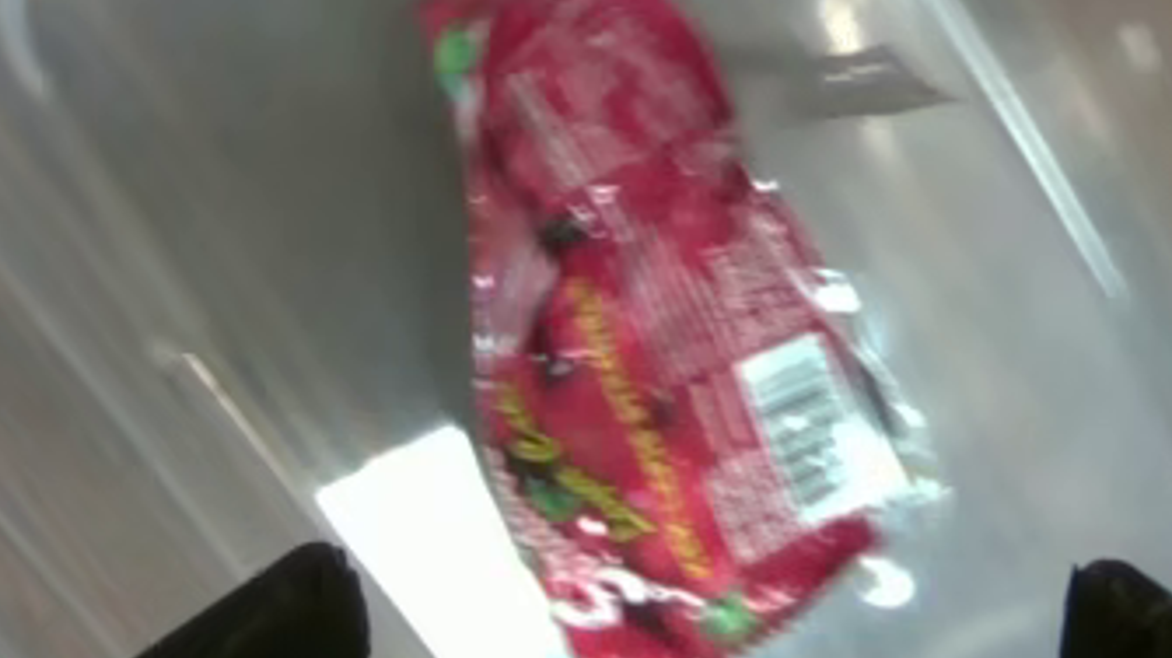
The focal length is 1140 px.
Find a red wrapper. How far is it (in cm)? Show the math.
Location: (694, 467)
Edges: (477, 359), (781, 207)
Size in pixels = √((781 - 477)² + (359 - 207)²) = 340 px
Physical size ≈ 6.0 cm
Depth = focal length · physical size / size in pixels = 1140 · 6.0 / 340 = 20.1 cm
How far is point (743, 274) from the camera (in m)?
0.204
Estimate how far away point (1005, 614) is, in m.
0.258
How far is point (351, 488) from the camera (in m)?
0.215
